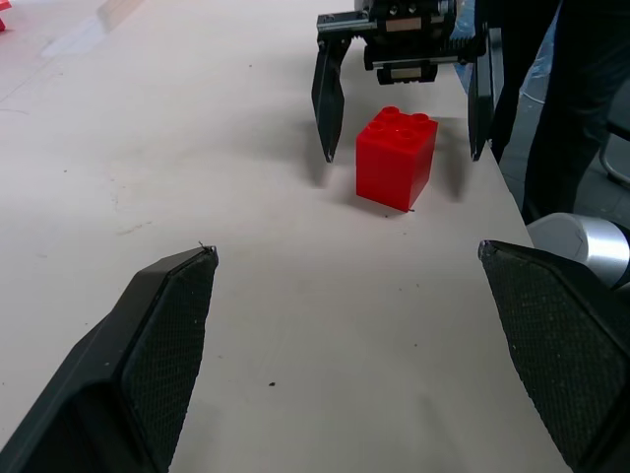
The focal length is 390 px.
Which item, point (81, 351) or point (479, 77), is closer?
point (81, 351)

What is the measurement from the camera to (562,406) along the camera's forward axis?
6.9 cm

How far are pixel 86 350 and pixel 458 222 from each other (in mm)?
176

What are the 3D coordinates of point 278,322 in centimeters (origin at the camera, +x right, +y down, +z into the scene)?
(-1.5, 3.6, 16.3)

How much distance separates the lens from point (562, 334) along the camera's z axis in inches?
2.75

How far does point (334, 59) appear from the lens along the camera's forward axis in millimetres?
223

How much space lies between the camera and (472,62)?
0.23 metres

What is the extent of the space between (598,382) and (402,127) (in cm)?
15.5

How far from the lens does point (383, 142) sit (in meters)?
0.19

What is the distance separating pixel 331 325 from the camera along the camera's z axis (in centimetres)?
16.0

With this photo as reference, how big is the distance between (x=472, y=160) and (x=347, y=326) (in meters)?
0.12

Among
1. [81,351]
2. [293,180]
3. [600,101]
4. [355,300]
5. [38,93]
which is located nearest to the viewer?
[81,351]

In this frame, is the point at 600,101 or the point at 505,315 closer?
the point at 505,315

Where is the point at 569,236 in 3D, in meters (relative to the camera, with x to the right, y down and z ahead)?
(0.219, 0.000, 0.331)

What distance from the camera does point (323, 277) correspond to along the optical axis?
179 millimetres

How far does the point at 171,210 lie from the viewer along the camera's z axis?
0.22m

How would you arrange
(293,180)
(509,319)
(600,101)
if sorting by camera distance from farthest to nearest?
(600,101), (293,180), (509,319)

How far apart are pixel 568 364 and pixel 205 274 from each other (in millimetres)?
77

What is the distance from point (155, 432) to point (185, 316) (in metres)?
0.02

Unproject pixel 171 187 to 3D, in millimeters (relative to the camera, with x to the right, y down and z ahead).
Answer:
(-86, -30, 234)

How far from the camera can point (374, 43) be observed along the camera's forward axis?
0.23 metres

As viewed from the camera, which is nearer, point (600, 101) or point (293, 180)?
point (293, 180)
